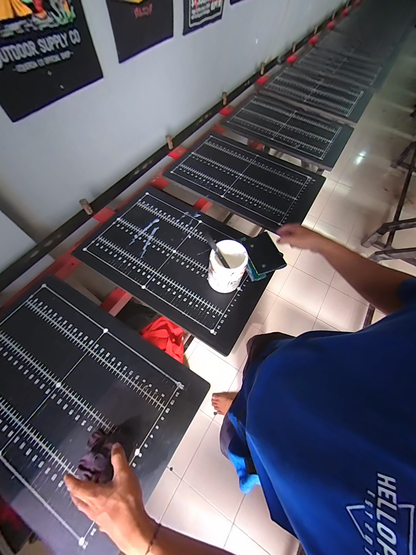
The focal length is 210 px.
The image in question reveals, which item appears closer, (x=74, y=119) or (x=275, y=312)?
(x=74, y=119)

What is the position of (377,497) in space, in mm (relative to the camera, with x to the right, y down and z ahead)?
(136, 176, 171)

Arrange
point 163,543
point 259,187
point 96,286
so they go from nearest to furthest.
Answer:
point 163,543 < point 259,187 < point 96,286

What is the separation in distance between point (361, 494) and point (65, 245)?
1112mm

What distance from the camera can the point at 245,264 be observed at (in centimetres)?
55.7

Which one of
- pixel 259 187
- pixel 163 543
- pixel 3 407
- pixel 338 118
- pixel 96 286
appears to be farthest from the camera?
pixel 338 118

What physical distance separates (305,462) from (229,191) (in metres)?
0.860

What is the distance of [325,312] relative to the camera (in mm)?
1693

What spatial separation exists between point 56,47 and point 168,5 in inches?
19.54

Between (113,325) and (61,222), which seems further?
(61,222)

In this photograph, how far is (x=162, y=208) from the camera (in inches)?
32.63

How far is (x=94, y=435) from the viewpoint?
0.485 m

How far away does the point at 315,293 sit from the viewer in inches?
68.28

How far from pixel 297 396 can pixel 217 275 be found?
34.3cm

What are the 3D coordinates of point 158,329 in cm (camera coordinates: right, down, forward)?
(-32.2, 33.3, 138.2)

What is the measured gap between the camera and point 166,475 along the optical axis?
3.758ft

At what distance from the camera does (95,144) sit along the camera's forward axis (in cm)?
83.5

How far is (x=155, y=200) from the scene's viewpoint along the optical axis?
84.9 centimetres

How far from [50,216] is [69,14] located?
54.8 centimetres

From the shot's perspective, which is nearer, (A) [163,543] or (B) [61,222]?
(A) [163,543]

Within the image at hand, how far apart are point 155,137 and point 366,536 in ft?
4.102

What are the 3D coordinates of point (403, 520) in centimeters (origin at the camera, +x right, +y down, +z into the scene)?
(14.0, 17.4, 15.3)

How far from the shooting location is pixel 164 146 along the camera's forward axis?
3.230 feet
